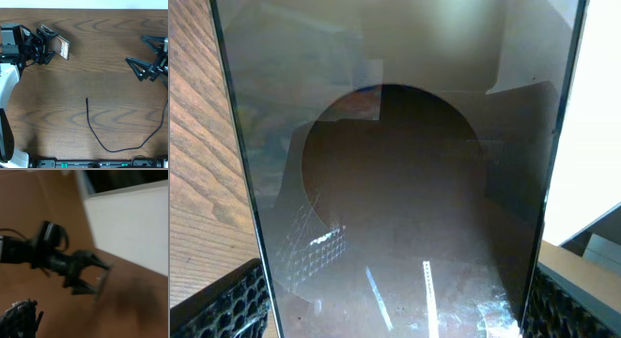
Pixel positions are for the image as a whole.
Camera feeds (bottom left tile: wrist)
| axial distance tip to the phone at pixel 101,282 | 25.2 centimeters. |
